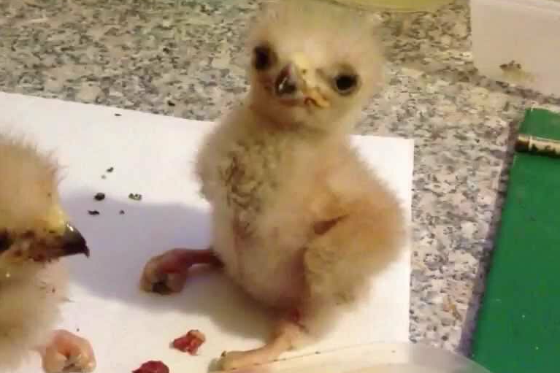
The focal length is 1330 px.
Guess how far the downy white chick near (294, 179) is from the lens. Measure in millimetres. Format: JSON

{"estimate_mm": 422}

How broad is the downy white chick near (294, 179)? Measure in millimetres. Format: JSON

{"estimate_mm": 64}

